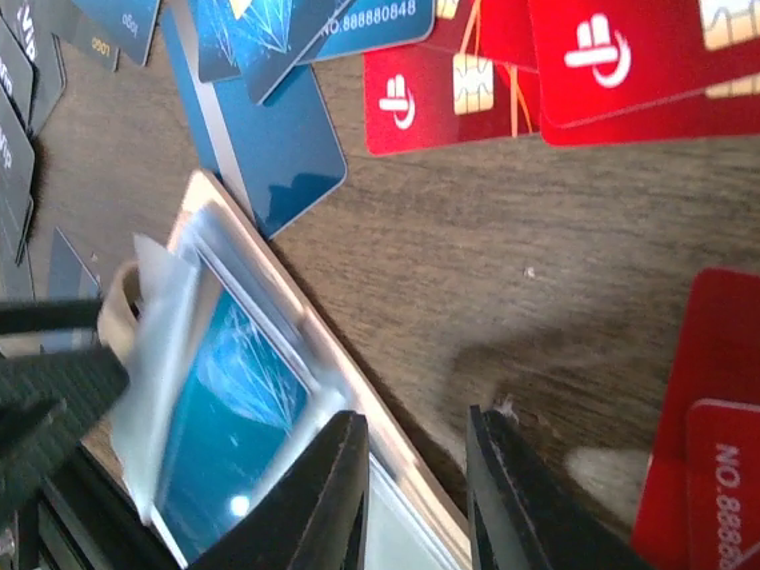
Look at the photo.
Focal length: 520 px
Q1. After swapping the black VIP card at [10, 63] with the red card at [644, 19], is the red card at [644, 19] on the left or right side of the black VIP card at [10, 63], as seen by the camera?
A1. Left.

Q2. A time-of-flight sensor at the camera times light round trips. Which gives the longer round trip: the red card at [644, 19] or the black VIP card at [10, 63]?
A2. The black VIP card.

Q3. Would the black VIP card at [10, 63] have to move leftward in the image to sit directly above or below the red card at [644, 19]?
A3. No.

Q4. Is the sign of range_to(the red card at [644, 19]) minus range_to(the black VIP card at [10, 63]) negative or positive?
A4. Negative.

